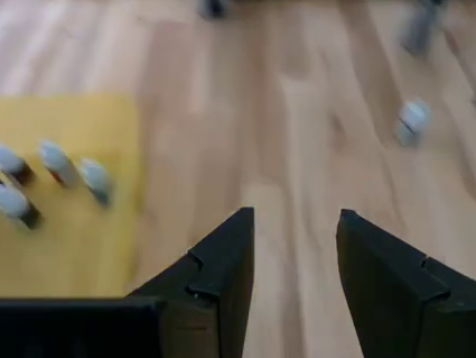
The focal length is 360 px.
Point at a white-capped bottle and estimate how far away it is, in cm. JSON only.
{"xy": [56, 161], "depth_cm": 29.2}
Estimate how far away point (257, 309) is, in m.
0.27
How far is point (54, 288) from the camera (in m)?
0.27
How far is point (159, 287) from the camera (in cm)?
6.1
